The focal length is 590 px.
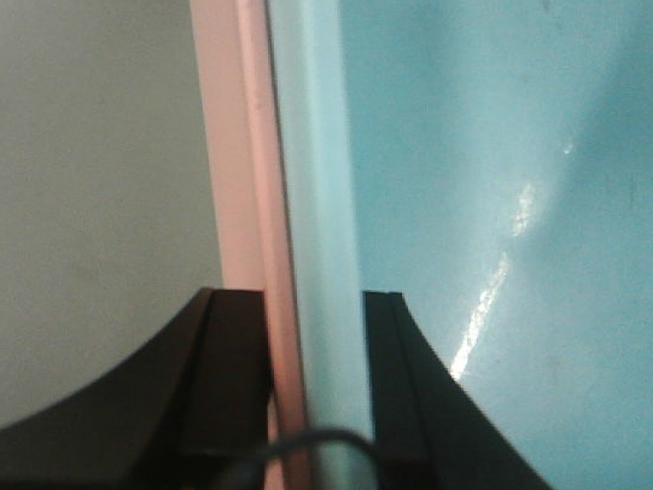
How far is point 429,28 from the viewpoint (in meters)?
0.215

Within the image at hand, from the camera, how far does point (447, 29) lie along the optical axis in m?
0.214

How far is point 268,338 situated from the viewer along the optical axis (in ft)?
0.304

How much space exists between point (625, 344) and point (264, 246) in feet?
0.568

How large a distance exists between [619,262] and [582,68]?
0.234ft

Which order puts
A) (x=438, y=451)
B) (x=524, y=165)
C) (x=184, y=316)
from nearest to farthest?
(x=438, y=451) < (x=184, y=316) < (x=524, y=165)

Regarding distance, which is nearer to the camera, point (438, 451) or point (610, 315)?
point (438, 451)

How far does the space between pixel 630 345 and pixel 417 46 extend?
132mm

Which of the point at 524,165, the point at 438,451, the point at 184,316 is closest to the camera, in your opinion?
the point at 438,451

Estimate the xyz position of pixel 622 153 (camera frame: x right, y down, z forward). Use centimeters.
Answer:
(10.6, -3.3, 22.0)

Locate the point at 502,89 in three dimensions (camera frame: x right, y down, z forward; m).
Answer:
(0.063, -0.055, 0.213)

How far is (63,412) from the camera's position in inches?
2.77

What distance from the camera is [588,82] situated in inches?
8.46

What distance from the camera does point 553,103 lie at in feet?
0.703

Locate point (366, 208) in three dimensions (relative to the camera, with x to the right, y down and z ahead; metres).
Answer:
(0.015, -0.014, 0.227)

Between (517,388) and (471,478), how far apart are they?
0.161 m

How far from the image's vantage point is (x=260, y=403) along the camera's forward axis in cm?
7.1

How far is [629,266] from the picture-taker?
225mm

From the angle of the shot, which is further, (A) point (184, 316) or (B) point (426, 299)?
(B) point (426, 299)

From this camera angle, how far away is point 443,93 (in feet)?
0.712
